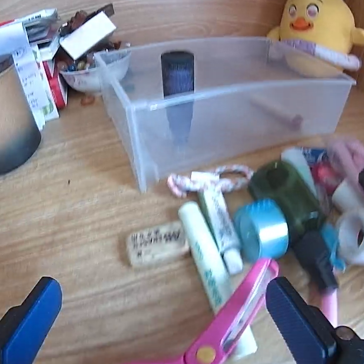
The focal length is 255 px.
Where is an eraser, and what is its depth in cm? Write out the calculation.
Location: (156, 243)
Edge pixels: (126, 252), (185, 237)
Size in pixels = √((185 - 126)² + (252 - 237)²) = 61 px
Actual size ≈ 4.0 cm
Distance from the camera = focal length · actual size / size in pixels = 255 · 4.0 / 61 = 16.7 cm
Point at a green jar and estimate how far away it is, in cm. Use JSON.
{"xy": [284, 193], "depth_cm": 15.0}
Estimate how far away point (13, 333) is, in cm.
6.6
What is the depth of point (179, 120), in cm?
17.1
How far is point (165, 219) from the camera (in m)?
0.19
